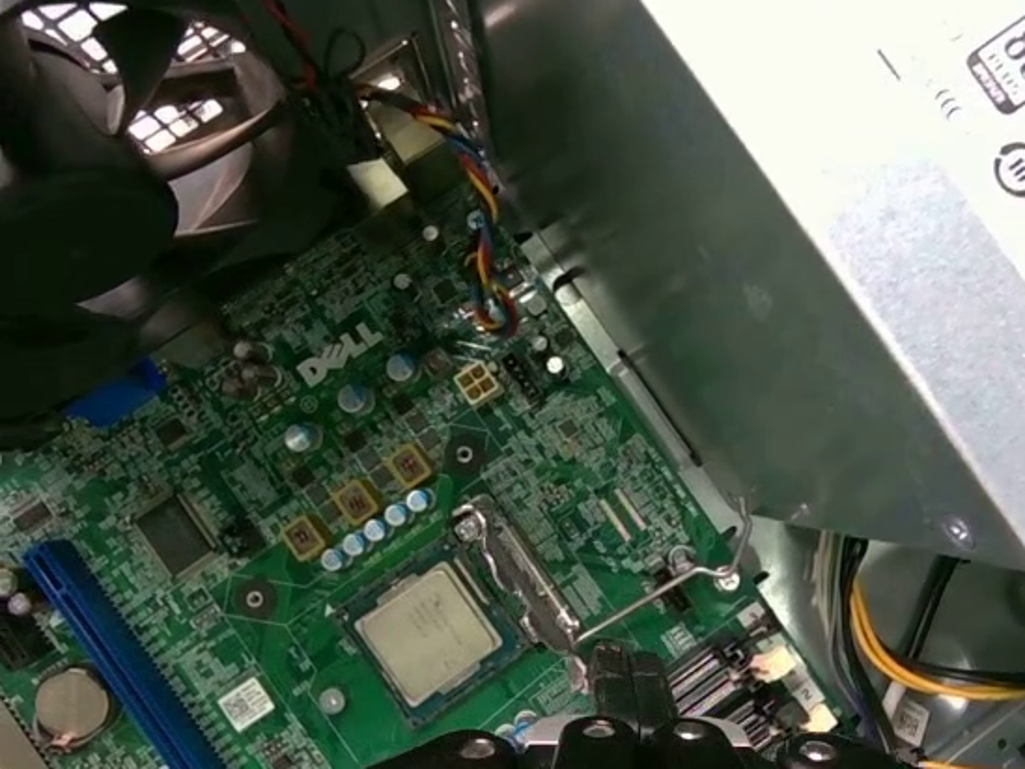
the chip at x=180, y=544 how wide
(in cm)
1.6 cm
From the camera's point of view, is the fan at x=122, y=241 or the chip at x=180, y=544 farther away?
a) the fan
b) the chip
b
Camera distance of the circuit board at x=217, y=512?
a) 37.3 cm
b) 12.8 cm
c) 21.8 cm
c
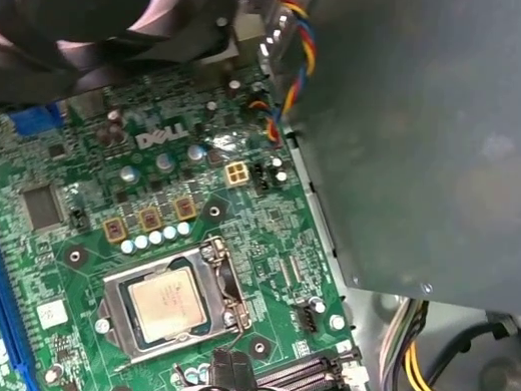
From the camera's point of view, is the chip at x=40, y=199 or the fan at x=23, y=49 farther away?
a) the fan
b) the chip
b
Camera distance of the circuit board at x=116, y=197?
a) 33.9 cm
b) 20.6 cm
b
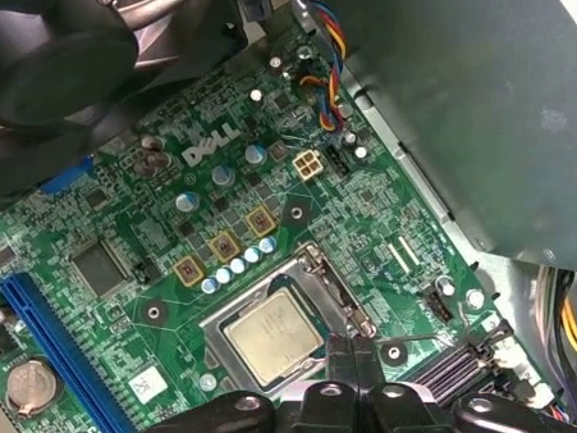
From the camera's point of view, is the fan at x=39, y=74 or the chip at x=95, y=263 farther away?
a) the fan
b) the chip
b
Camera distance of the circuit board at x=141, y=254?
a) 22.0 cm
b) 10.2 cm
a
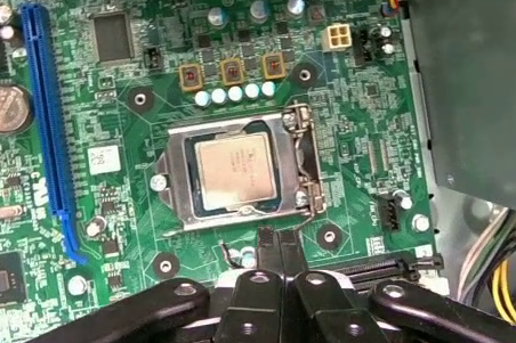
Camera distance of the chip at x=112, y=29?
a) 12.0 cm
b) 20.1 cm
b
